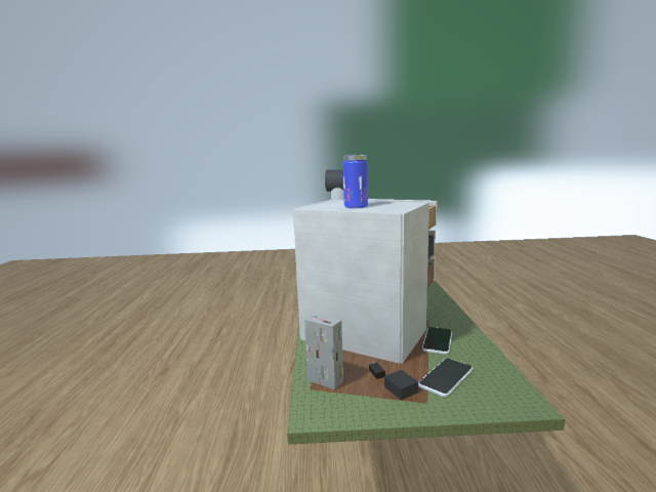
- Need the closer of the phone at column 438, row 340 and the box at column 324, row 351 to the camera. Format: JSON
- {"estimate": "box"}
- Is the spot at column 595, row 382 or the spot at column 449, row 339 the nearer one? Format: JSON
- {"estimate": "spot at column 449, row 339"}
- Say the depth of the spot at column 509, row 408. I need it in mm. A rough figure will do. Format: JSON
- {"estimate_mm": 835}
